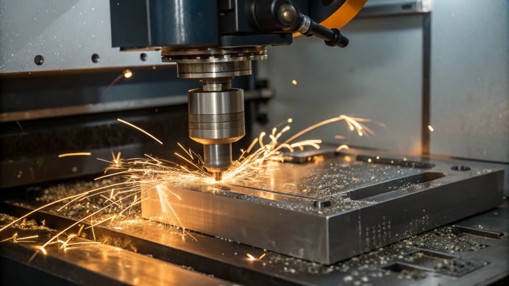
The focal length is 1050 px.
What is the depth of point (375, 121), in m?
1.640
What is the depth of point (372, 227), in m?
1.177
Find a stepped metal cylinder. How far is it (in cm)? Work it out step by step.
Location: (216, 124)
Edges: (215, 90), (216, 178)
Size in pixels = √((216 - 215)² + (178 - 90)²) = 88 px
Physical size ≈ 10.2 cm
Depth = focal length × physical size / size in pixels = 1050 × 10.2 / 88 = 121.7 cm
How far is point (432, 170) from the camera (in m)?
1.367
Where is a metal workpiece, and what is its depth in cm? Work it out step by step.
Location: (332, 204)
Edges: (144, 217), (500, 194)
Size in pixels = √((500 - 144)² + (217 - 194)²) = 357 px
Physical size ≈ 41.9 cm
Depth = focal length × physical size / size in pixels = 1050 × 41.9 / 357 = 123.2 cm
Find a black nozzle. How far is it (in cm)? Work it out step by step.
Location: (324, 33)
Edges: (301, 20), (347, 44)
Size in pixels = √((347 - 301)² + (44 - 20)²) = 52 px
Physical size ≈ 6.0 cm
Depth = focal length × physical size / size in pixels = 1050 × 6.0 / 52 = 121.2 cm
